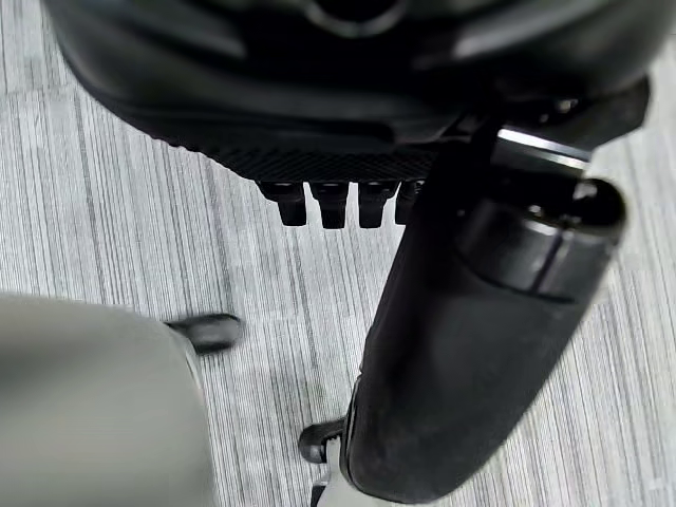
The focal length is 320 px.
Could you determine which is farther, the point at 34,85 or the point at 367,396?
the point at 34,85

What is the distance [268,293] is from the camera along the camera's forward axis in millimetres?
592

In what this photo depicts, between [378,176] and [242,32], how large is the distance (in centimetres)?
5.0

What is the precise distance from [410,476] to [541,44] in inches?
3.39

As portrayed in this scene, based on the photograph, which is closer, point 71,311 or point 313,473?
point 71,311

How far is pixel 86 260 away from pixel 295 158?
0.691m

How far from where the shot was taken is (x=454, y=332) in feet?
0.182

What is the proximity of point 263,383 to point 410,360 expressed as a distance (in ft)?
1.910

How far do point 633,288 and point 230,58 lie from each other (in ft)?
2.806

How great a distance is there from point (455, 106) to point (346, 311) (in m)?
0.563

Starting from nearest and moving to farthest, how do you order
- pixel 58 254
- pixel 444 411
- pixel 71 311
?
pixel 444 411, pixel 71 311, pixel 58 254

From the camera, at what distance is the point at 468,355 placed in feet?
0.185

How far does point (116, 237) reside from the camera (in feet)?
1.908

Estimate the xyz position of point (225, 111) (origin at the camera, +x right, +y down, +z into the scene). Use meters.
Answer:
(-0.020, -0.025, 0.050)

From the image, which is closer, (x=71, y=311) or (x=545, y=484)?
(x=71, y=311)

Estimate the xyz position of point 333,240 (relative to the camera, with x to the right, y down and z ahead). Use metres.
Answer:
(-0.041, -0.056, 0.608)

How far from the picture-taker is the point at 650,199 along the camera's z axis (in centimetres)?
68.0

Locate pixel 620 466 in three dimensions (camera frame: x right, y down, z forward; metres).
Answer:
(0.519, 0.383, 0.628)

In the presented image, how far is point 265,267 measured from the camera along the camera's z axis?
1.950ft

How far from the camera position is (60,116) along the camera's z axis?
1.940 ft

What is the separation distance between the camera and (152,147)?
0.596 m

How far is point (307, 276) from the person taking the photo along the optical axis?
599 millimetres

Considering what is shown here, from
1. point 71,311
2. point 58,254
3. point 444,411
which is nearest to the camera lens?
point 444,411
